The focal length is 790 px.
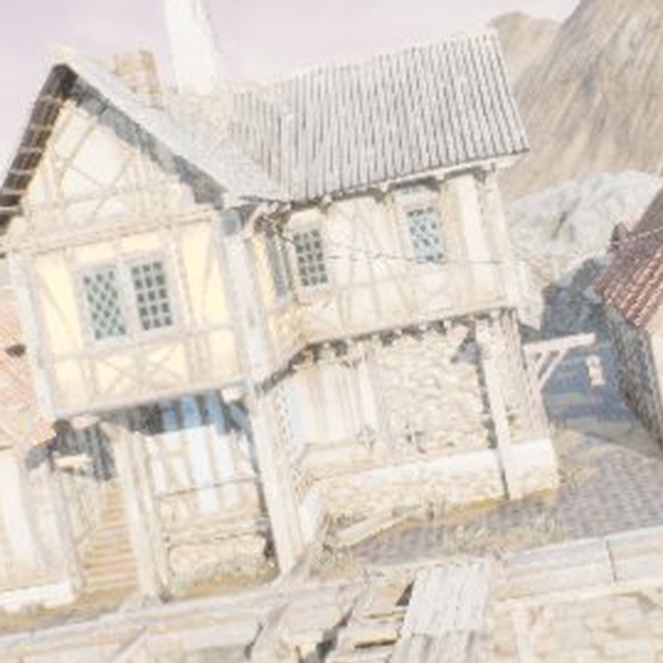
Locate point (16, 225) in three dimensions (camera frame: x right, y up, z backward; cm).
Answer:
(-545, 196, -1426)

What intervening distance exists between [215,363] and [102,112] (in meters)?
4.75

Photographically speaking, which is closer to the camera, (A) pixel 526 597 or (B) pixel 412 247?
(A) pixel 526 597

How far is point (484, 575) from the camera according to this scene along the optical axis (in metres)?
13.4

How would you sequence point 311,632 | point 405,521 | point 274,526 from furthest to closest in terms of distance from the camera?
1. point 405,521
2. point 274,526
3. point 311,632

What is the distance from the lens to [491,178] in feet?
51.0

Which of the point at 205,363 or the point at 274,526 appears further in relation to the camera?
the point at 274,526

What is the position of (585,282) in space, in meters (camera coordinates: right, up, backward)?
(10.58, 2.15, -31.95)

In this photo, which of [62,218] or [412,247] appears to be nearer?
[62,218]

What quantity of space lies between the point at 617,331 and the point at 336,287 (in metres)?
8.22

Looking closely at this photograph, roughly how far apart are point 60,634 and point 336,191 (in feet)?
31.1

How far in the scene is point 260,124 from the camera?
17515mm

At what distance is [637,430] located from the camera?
19.1m

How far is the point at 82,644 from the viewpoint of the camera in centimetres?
1532

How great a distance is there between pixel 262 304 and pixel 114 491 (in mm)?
7453

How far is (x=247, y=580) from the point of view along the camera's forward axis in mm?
16238

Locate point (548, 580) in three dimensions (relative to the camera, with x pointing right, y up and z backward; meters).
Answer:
(3.65, -4.02, -13.57)

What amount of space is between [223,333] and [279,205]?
2.92 meters

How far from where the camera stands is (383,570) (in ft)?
48.5

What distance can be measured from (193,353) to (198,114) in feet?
19.2

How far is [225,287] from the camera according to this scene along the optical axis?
1377 centimetres

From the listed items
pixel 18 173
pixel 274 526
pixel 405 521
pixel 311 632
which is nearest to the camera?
pixel 18 173

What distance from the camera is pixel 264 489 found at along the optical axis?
50.7 feet
